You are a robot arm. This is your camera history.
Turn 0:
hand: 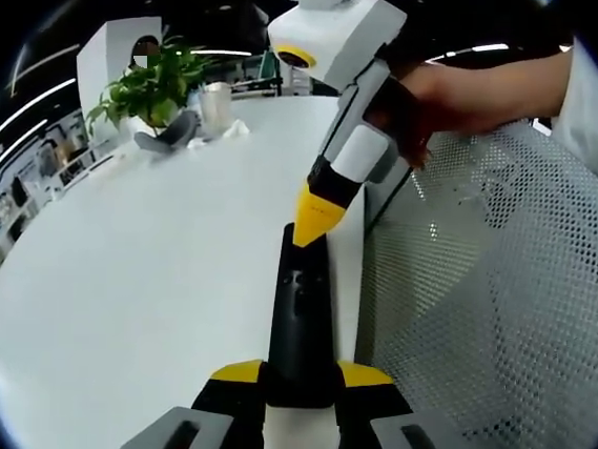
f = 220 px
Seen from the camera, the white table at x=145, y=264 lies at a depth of 18.1 cm.
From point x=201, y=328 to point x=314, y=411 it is 9.3 cm.
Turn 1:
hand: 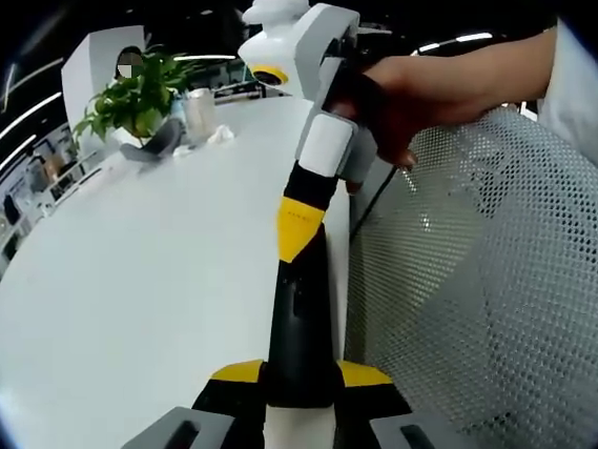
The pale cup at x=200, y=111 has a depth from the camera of 45.0 cm.
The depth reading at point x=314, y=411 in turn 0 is 9.0 cm.
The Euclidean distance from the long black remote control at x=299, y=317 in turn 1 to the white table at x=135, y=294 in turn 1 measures 15.7 cm.
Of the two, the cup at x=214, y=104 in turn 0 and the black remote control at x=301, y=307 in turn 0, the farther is the cup.
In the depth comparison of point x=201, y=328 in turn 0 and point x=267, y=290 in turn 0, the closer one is point x=201, y=328 in turn 0.
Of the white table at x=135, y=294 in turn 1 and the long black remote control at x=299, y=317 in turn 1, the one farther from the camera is the white table.
